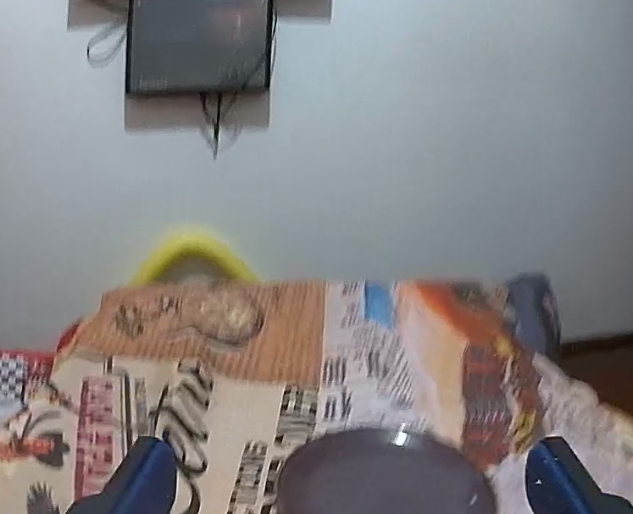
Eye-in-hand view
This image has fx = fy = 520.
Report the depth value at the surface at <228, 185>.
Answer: 1.49 metres.
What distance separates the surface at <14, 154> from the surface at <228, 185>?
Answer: 0.65 metres.
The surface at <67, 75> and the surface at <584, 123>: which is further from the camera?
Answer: The surface at <584, 123>.
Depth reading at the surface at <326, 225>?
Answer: 1.59 metres.
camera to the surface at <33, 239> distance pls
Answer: 1.39 metres.
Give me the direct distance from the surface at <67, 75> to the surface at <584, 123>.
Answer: 1.71 metres.
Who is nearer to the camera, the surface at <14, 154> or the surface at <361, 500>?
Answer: The surface at <361, 500>.
